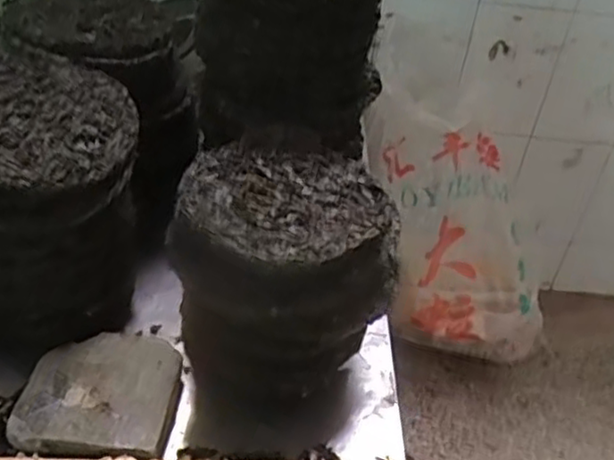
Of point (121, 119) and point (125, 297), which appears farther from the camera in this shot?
point (125, 297)

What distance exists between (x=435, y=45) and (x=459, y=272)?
487 millimetres

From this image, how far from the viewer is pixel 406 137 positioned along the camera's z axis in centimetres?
138.9

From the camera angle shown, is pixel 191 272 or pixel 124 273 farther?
pixel 124 273

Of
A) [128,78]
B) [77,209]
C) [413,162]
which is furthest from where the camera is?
[413,162]

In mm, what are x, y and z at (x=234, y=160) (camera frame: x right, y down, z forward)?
(-74, -71, 707)

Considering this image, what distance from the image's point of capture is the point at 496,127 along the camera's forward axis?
1.613 m

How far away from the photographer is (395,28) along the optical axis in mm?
1302

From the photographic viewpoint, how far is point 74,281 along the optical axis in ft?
2.273

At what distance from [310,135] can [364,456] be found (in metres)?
0.346

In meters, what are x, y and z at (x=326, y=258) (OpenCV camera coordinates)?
(0.017, 0.025, 0.625)

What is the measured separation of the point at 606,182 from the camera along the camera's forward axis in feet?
5.590

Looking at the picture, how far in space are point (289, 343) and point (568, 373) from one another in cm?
126.2

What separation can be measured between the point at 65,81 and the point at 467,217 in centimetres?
97.4

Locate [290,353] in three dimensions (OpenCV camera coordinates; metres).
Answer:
(-0.016, 0.121, 0.676)

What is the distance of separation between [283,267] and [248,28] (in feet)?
0.861

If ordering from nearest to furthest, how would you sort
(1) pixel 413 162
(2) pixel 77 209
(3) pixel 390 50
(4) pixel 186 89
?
(2) pixel 77 209 < (4) pixel 186 89 < (3) pixel 390 50 < (1) pixel 413 162

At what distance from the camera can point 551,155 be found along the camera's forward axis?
5.407 feet

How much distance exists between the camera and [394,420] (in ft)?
2.491

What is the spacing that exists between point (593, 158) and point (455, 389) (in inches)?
24.97

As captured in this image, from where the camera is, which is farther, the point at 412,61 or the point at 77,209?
the point at 412,61

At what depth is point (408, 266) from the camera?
1.507 m

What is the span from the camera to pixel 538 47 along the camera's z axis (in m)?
1.447
